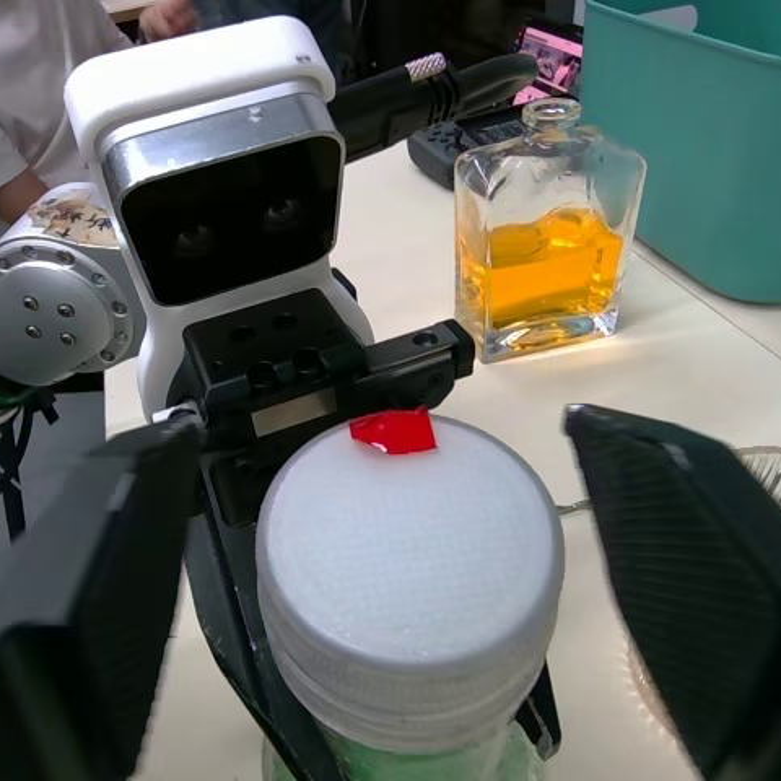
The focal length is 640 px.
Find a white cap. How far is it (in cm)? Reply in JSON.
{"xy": [412, 568], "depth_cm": 8.4}
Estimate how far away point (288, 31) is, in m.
0.118
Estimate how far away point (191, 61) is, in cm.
11.3
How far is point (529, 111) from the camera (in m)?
0.334
